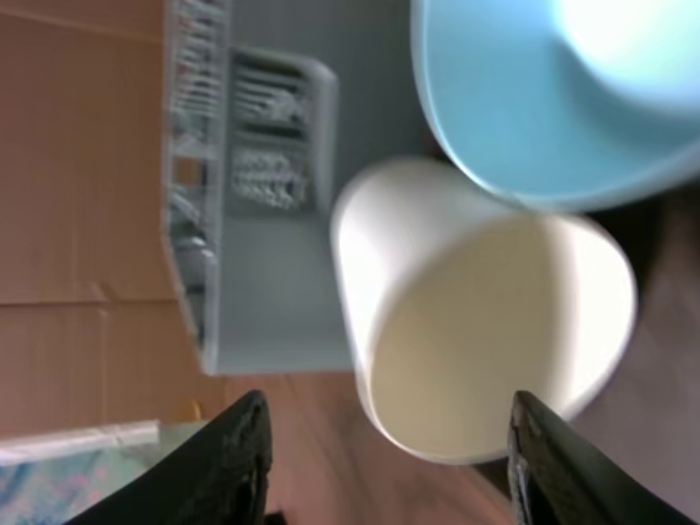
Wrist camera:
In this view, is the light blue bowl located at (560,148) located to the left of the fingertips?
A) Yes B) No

B

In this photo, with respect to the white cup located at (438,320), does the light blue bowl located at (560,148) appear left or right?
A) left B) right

B

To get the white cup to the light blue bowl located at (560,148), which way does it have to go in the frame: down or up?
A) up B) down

A

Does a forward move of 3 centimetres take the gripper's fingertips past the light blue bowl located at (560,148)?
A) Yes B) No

B

